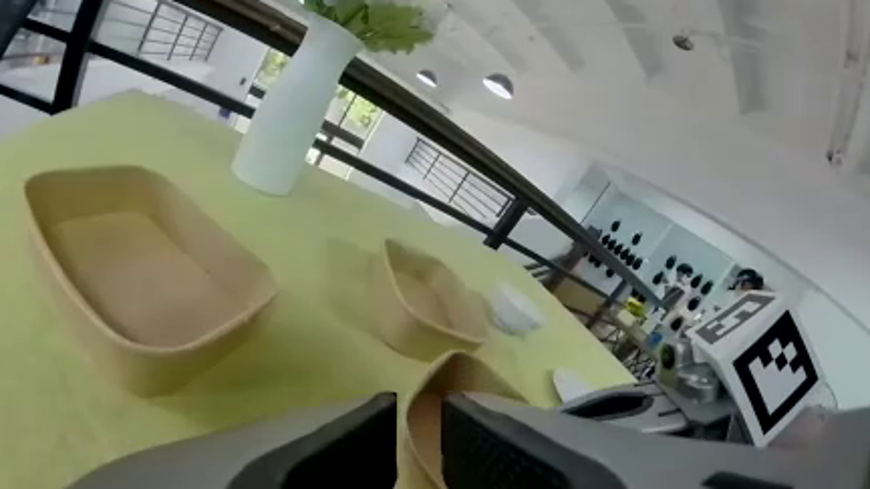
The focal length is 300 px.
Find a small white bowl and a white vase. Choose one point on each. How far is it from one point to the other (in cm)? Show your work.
Small white bowl: at (512, 310), depth ≈ 44.6 cm
White vase: at (293, 107), depth ≈ 35.0 cm
Gap in the image plane ≈ 40.8 cm
Depth gap = 44.6 − 35.0 = 9.6 cm
Total distance = √(gap in the image plane² + depth gap²) = √(40.8² + 9.6²) = 41.9 cm
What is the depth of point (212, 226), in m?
0.20
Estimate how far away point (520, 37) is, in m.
4.28
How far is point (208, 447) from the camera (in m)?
0.06
